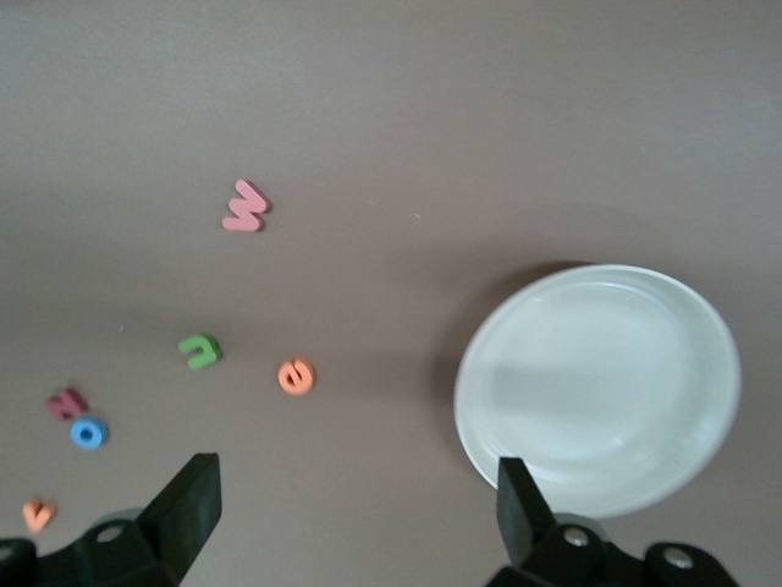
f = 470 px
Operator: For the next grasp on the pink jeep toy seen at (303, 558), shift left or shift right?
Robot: not visible
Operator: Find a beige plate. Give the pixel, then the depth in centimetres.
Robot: (600, 387), 35 centimeters
